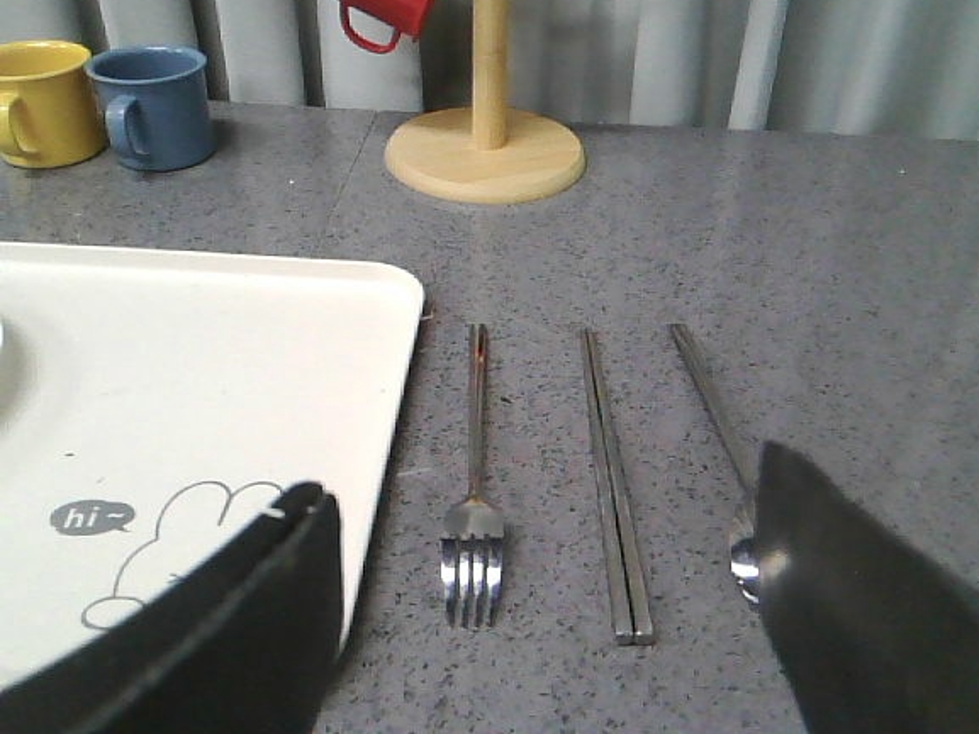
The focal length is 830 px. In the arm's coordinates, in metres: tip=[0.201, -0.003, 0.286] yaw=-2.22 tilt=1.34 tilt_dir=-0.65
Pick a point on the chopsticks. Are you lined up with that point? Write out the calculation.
Chopsticks: at (613, 483)
Going straight down, the gripper lands: below the image
Error right in the image ~ 0.029 m
Error up in the image ~ 0.182 m
Image right, in the arm's axes = (cos(yaw), sin(yaw)) = (cos(-2.22), sin(-2.22)) = (-0.605, -0.797)
Image up, in the arm's axes = (-sin(yaw), cos(yaw)) = (0.797, -0.605)
Move = error right * image right + error up * image up = 0.029 * (-0.605, -0.797) + 0.182 * (0.797, -0.605) = (0.128, -0.133) m
Goal = tip + move = (0.201, -0.003) + (0.128, -0.133) = (0.329, -0.136) m
Distance to move = sqrt(0.128**2 + (-0.133)**2) = 0.185 m
Lined up (within 0.02 m)? 0.185 >= 0.02, so no
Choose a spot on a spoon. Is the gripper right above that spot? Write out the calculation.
Spoon: at (727, 434)
Going straight down, the gripper lands: below the image
Error right in the image ~ 0.084 m
Error up in the image ~ 0.215 m
Image right, in the arm's axes = (cos(yaw), sin(yaw)) = (cos(-2.22), sin(-2.22)) = (-0.605, -0.797)
Image up, in the arm's axes = (-sin(yaw), cos(yaw)) = (0.797, -0.605)
Move = error right * image right + error up * image up = 0.084 * (-0.605, -0.797) + 0.215 * (0.797, -0.605) = (0.121, -0.197) m
Goal = tip + move = (0.201, -0.003) + (0.121, -0.197) = (0.322, -0.200) m
Distance to move = sqrt(0.121**2 + (-0.197)**2) = 0.231 m
Lined up (within 0.02 m)? 0.231 >= 0.02, so no
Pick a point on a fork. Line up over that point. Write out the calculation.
Fork: at (474, 485)
Going straight down, the gripper lands: below the image
Error right in the image ~ -0.032 m
Error up in the image ~ 0.176 m
Image right, in the arm's axes = (cos(yaw), sin(yaw)) = (cos(-2.22), sin(-2.22)) = (-0.605, -0.797)
Image up, in the arm's axes = (-sin(yaw), cos(yaw)) = (0.797, -0.605)
Move = error right * image right + error up * image up = -0.032 * (-0.605, -0.797) + 0.176 * (0.797, -0.605) = (0.160, -0.081) m
Goal = tip + move = (0.201, -0.003) + (0.160, -0.081) = (0.361, -0.084) m
Distance to move = sqrt(0.160**2 + (-0.081)**2) = 0.179 m
Already lined up (within 0.02 m)? 0.179 >= 0.02, so no
